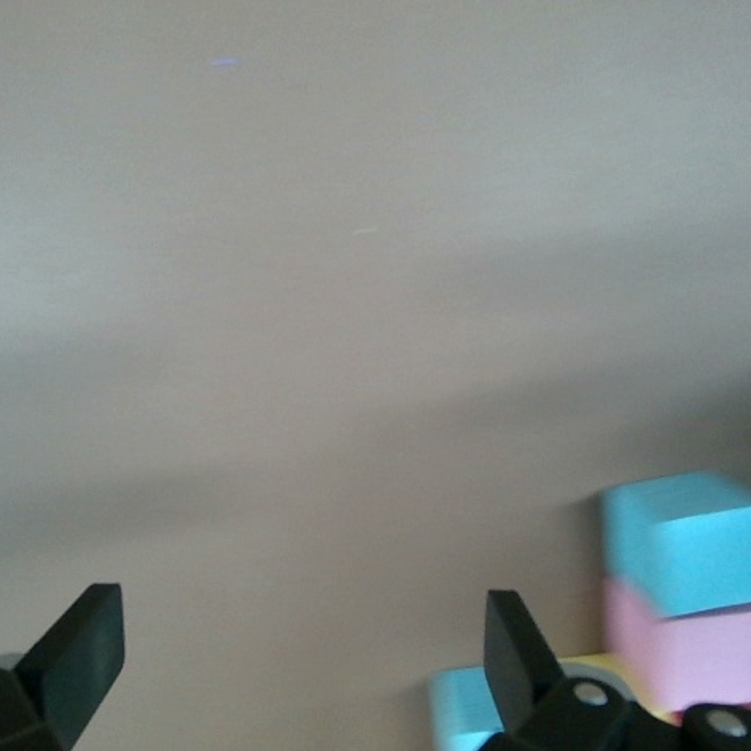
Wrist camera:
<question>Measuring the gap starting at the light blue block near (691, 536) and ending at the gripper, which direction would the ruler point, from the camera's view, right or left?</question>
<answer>Left.</answer>
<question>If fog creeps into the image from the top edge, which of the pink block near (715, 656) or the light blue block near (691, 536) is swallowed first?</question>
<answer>The light blue block.</answer>
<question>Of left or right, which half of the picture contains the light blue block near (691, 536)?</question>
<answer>Right.</answer>
